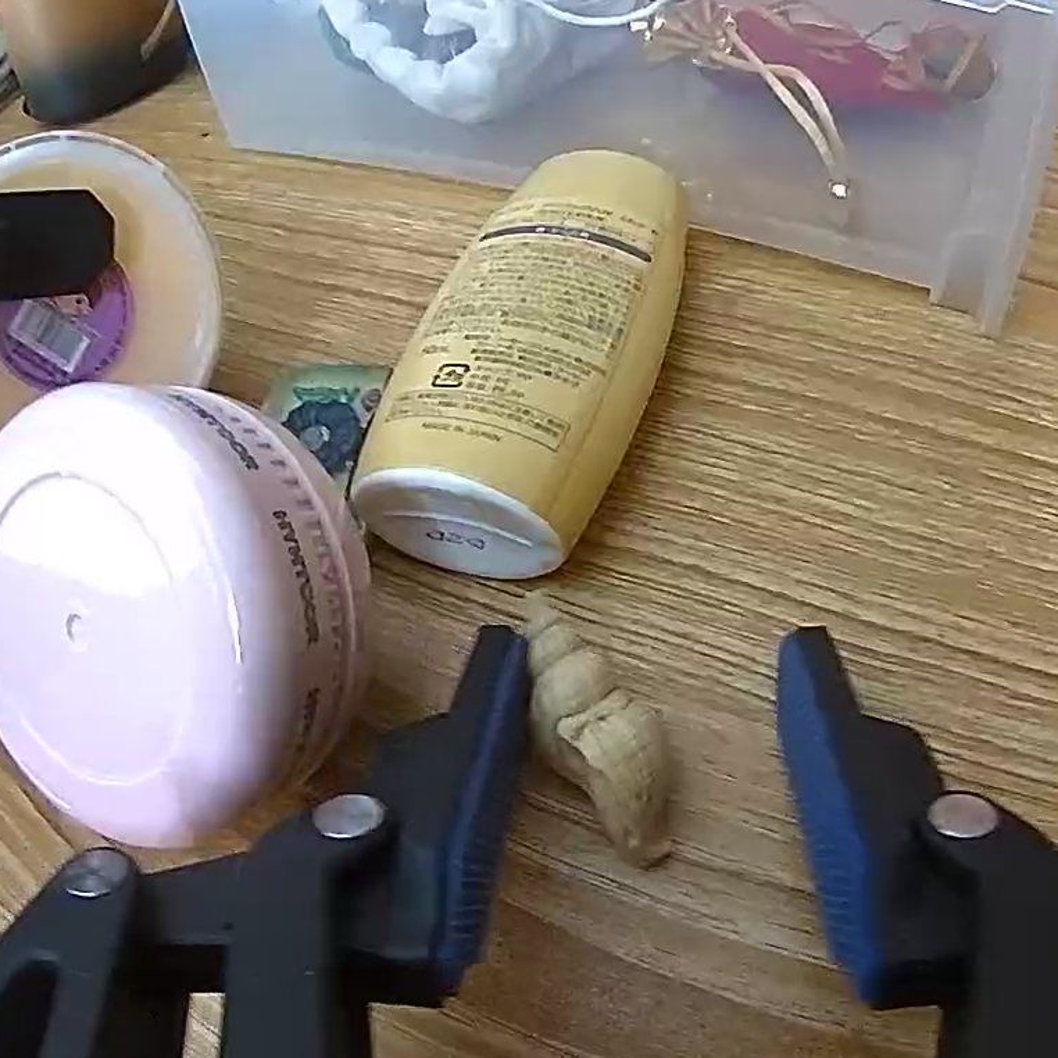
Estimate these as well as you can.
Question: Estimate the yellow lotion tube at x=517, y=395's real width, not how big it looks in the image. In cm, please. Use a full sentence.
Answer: The true width of the yellow lotion tube at x=517, y=395 is 4.4 cm.

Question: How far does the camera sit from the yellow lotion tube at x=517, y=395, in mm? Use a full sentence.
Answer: Relative to the camera, the yellow lotion tube at x=517, y=395 sits at a depth of 137 mm.

